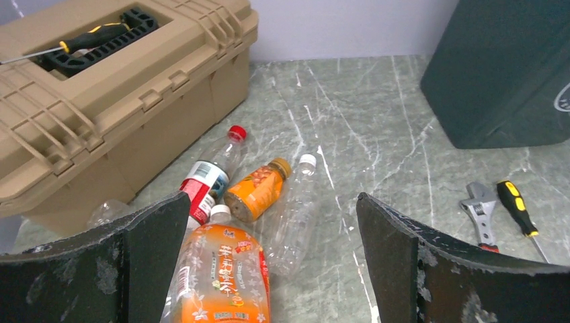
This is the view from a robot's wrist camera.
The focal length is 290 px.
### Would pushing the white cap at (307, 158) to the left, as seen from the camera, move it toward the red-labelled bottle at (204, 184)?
Yes

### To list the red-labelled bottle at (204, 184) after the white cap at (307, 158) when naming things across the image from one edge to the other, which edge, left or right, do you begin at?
Right

